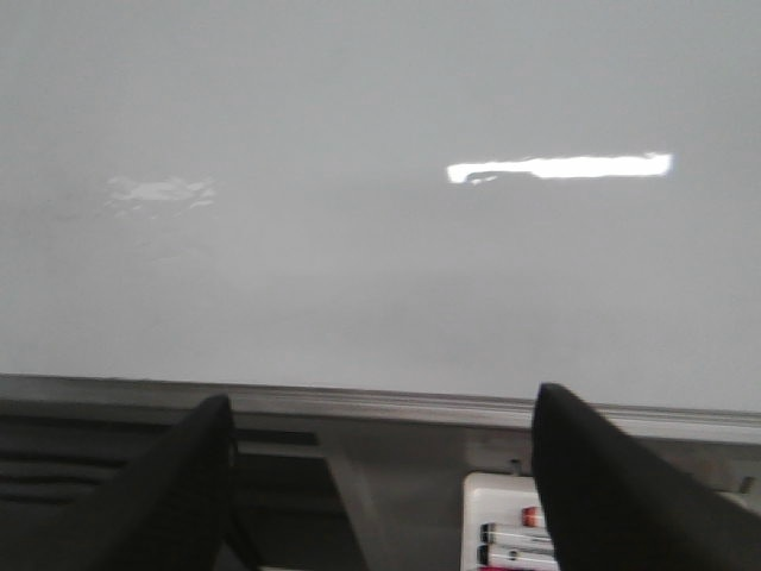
* **the bare board @ (x=358, y=238) side-to-side offset relative to the gripper:** 0.5 inches to the left.
* **forward gap from the fingertips along the gripper's axis to the bare board @ (x=358, y=238):** 9.0 inches.
